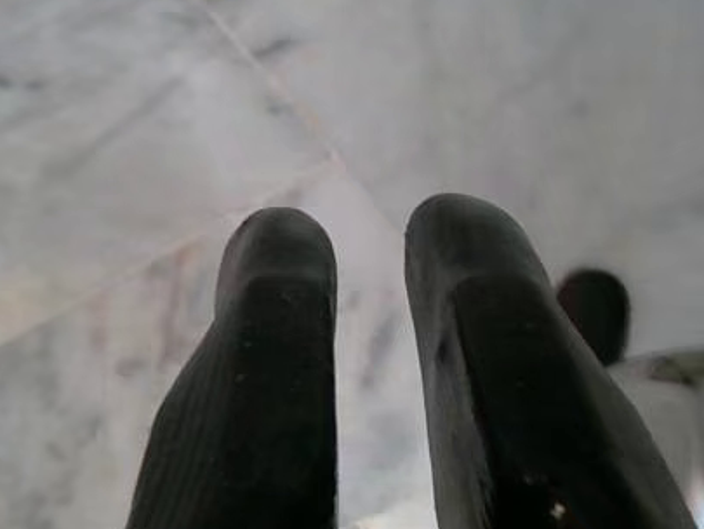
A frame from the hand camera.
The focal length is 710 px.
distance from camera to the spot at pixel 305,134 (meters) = 0.665
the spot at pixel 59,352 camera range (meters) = 0.699
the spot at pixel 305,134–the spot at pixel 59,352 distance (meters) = 0.322
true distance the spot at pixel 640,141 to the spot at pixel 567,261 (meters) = 0.125
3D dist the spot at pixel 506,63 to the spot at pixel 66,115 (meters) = 0.428
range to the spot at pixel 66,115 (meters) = 0.687
